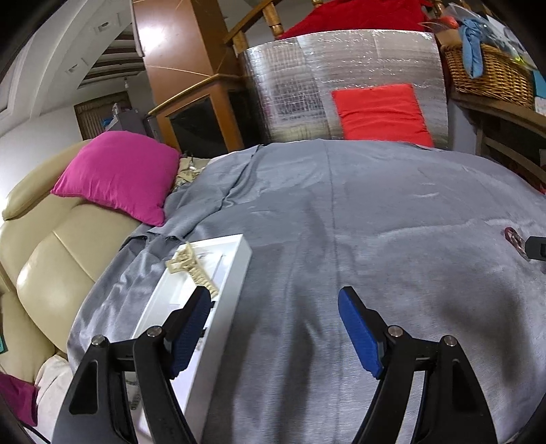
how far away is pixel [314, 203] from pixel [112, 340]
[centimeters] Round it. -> roughly 50 centimeters
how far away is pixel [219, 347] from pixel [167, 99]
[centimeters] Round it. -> roughly 109 centimeters
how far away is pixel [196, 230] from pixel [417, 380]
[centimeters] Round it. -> roughly 53 centimeters
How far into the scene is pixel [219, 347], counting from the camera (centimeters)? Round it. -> roughly 22 centimeters
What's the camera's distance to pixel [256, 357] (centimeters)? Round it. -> roughly 20 centimeters
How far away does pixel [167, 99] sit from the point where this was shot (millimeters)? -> roughly 792 millimeters
